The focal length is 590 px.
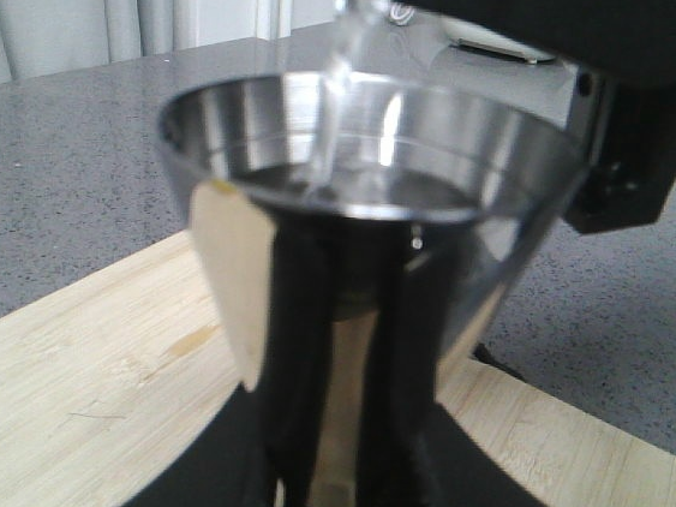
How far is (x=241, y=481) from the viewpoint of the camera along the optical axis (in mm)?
72

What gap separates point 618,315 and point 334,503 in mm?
309

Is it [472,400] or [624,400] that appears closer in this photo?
[472,400]

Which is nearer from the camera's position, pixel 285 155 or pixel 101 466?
pixel 285 155

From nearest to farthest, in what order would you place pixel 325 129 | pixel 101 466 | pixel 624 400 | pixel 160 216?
pixel 325 129 < pixel 101 466 < pixel 624 400 < pixel 160 216

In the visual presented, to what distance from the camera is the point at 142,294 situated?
0.278 meters

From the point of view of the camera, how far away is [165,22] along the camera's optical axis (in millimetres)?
685

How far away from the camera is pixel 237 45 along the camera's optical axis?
2.505 ft

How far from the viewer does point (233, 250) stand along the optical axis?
0.179 ft

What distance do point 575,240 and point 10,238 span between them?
35.8 centimetres

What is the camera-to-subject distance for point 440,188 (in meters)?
0.095

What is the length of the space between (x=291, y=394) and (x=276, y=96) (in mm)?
41

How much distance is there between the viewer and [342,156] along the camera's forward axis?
0.297 ft

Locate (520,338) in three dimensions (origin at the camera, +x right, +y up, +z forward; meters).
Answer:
(0.096, -0.044, 0.315)

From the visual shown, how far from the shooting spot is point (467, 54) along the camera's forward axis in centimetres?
88.4

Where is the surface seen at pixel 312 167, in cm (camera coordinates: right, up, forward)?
(-0.4, 1.3, 8.8)

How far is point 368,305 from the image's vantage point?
5.5cm

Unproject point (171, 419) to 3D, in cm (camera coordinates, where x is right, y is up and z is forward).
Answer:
(-6.1, -6.0, 22.0)

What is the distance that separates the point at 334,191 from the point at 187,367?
17.4 centimetres

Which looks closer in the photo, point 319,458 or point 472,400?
point 319,458

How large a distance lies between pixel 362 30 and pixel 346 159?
2.1 centimetres

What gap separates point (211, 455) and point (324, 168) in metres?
0.043

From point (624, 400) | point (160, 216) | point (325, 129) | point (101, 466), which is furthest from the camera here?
point (160, 216)
